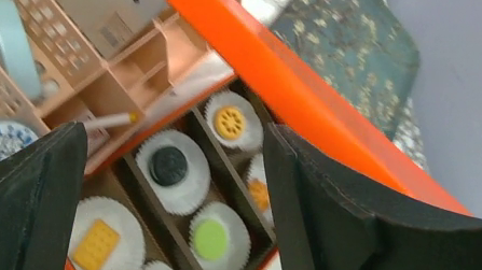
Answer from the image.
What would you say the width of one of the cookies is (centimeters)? 4.6 centimeters.
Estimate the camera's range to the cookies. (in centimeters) 48.5 centimeters.
